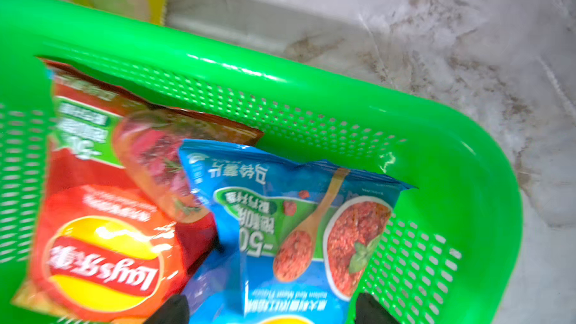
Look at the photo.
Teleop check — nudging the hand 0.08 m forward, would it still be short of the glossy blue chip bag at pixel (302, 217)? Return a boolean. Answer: false
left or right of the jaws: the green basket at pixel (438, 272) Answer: right
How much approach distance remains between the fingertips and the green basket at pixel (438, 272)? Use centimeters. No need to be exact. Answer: 4
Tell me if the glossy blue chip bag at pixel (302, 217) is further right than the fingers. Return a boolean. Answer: true
